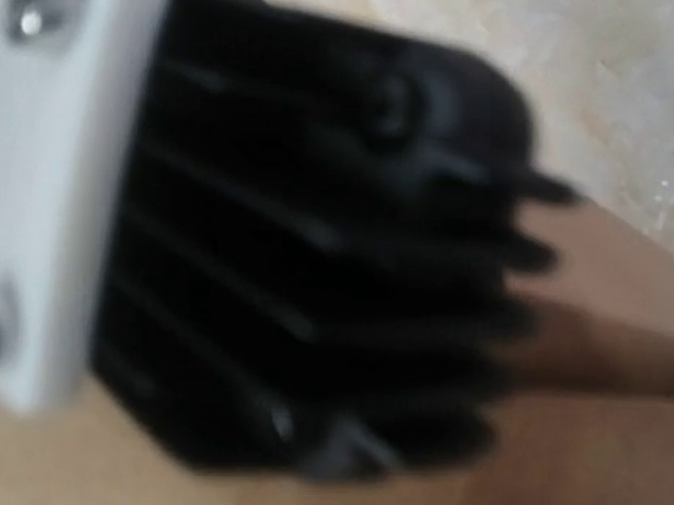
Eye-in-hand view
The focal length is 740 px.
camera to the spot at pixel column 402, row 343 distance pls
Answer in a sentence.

The camera's distance to the spot at pixel column 402, row 343 comes out to 47 mm.

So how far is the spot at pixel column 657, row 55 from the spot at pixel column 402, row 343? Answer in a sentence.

The distance from the spot at pixel column 657, row 55 to the spot at pixel column 402, row 343 is 262 mm.

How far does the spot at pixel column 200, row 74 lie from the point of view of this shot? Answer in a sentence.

Measured from the camera, the spot at pixel column 200, row 74 is 51 mm away.

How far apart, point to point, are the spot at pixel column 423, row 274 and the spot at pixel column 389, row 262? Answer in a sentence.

The estimated distance from the spot at pixel column 389, row 262 to the spot at pixel column 423, row 274 is 4 mm.

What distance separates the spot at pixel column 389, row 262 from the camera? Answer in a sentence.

The camera is separated from the spot at pixel column 389, row 262 by 44 mm.

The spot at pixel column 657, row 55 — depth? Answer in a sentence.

The depth at the spot at pixel column 657, row 55 is 265 mm.

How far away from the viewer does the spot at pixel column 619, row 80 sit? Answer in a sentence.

The spot at pixel column 619, row 80 appears at a camera distance of 271 mm.

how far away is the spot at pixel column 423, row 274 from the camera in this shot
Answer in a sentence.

The photo places the spot at pixel column 423, row 274 at a depth of 47 mm.

